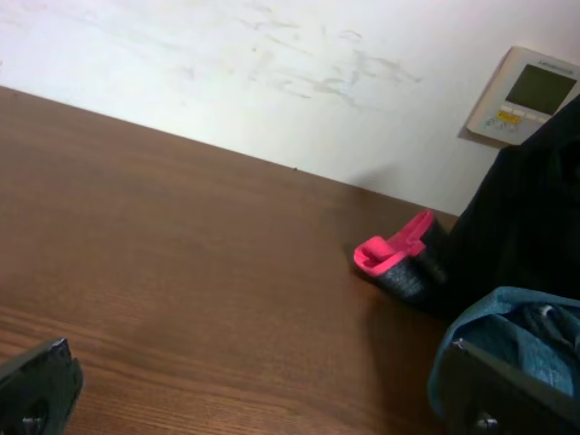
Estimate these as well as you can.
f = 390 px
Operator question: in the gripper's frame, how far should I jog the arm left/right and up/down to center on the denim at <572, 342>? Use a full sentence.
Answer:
Move the gripper 201 millimeters to the right and 105 millimeters down.
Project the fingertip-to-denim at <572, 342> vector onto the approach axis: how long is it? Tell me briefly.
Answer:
122 millimeters more.
